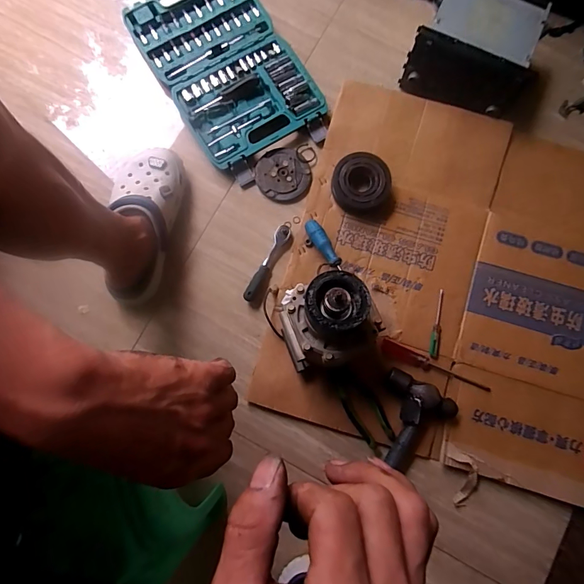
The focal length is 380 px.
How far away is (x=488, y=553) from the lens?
1.941 ft

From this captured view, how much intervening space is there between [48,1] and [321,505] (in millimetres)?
1032

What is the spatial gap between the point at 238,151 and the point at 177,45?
246 millimetres

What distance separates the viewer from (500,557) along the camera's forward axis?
1.936 ft

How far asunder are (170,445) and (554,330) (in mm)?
660

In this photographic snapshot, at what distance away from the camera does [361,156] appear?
2.162 ft

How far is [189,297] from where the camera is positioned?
68.2cm

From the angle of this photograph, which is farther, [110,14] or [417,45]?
[110,14]

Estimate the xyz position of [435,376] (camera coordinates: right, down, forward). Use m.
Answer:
(0.244, 0.143, 0.638)

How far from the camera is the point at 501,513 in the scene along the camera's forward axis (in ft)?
1.987

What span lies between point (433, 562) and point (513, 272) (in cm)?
49.6

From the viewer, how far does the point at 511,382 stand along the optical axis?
631 millimetres

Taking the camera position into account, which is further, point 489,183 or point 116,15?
point 116,15

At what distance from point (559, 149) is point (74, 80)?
0.943 m

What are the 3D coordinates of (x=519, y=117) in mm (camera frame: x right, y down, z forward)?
(426, -327, 706)

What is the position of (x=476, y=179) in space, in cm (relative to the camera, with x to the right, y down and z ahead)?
(33.6, -20.4, 68.6)

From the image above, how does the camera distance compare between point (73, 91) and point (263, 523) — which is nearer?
point (263, 523)

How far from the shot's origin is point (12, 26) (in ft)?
2.421

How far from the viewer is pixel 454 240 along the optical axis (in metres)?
0.671

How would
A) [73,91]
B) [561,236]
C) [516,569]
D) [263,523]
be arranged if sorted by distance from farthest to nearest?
[73,91] → [561,236] → [516,569] → [263,523]

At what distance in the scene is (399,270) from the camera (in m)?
0.668

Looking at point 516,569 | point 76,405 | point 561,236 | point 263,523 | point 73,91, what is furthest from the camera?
point 73,91

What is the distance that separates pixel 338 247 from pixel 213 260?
227 millimetres
